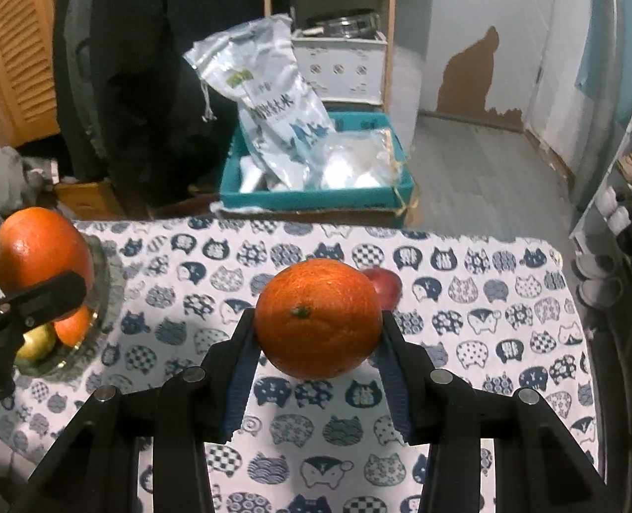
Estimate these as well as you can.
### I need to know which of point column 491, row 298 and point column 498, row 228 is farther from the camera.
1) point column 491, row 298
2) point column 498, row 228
2)

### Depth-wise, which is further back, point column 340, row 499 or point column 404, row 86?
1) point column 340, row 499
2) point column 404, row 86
2)

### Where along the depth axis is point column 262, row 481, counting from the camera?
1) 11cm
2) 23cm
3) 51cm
2)

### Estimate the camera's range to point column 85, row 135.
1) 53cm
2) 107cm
1)

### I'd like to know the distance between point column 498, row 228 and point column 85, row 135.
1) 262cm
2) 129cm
2)

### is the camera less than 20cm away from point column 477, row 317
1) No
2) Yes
1)

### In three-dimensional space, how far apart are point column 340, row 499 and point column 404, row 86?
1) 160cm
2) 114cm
2)

